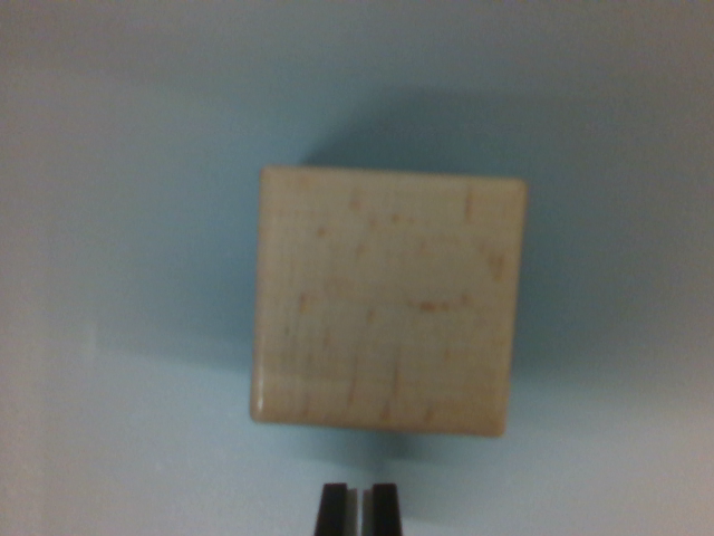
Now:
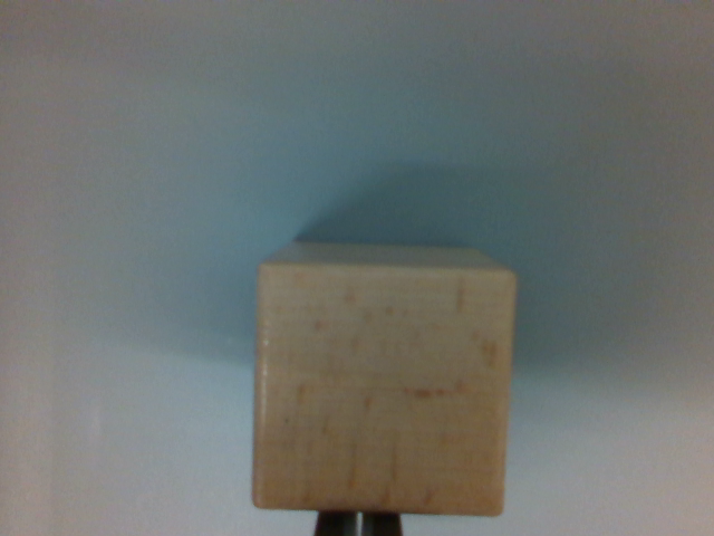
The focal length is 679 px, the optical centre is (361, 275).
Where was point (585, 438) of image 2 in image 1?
[587, 381]
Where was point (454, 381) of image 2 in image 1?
[460, 294]
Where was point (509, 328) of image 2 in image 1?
[518, 241]
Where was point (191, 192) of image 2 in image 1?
[192, 116]
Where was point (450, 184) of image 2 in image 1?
[458, 116]
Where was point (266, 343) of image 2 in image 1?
[267, 249]
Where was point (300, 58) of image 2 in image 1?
out of view
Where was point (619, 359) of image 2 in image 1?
[625, 300]
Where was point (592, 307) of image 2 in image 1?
[599, 247]
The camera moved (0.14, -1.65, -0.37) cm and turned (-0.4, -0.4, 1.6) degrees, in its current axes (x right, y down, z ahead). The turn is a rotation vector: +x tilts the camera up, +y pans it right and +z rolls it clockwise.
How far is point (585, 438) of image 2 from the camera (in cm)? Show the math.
Same point in image 1: (587, 381)
Lens distortion: small
Without the rotation = (587, 381) rotated by (0.4, 0.4, -1.6) degrees = (595, 370)
Parallax in y = 370 - 438 = -68 px
Pixels from centre = 370 - 275 = 95 px
Depth = (focal length * move down - pixels from centre * move ahead) / parallax = (679 * (-1.65) - 95 * (-0.37)) / (-68) = (-1120.35 - (-35.15)) / (-68) = -1085.2 / (-68) = 16.0 cm
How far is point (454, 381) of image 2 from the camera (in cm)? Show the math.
Same point in image 1: (460, 294)
Lens distortion: small
Without the rotation = (460, 294) rotated by (0.4, 0.4, -1.6) degrees = (465, 286)
Parallax in y = 286 - 381 = -95 px
Pixels from centre = 286 - 275 = 11 px
Depth = (focal length * move down - pixels from centre * move ahead) / parallax = (679 * (-1.65) - 11 * (-0.37)) / (-95) = (-1120.35 - (-4.07)) / (-95) = -1116.28 / (-95) = 11.8 cm
